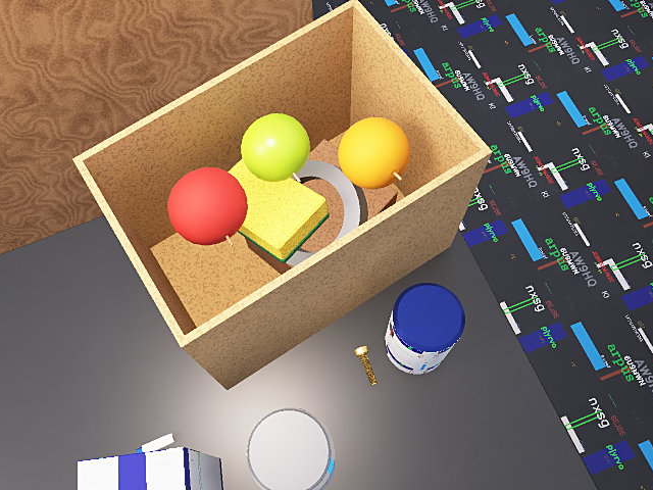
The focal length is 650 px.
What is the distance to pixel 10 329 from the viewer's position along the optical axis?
0.726 meters

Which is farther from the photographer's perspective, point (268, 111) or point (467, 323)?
point (467, 323)

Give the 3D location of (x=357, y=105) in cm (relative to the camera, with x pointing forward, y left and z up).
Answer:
(74.2, -3.5, 15.9)

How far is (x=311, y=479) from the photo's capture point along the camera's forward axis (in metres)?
0.537

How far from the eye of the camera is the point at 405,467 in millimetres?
667

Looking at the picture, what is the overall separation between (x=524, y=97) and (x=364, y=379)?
1.304 m

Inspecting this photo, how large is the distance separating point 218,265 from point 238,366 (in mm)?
148

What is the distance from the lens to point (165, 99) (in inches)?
44.79

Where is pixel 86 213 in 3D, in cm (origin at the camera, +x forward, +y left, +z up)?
(136.6, 51.9, 6.7)

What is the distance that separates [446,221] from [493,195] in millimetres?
1079

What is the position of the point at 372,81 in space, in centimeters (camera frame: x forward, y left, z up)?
(66.5, -4.7, 16.7)

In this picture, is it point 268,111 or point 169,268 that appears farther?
point 169,268

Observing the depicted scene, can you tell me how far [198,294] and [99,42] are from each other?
46.9cm

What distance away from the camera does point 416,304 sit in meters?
0.603

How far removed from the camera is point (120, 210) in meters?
0.653

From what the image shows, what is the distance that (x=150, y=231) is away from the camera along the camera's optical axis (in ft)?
2.372

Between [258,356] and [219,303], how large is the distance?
0.335 feet

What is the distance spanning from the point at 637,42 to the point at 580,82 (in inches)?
8.25

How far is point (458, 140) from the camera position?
0.574 metres

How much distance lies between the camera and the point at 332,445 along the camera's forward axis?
1.849 ft
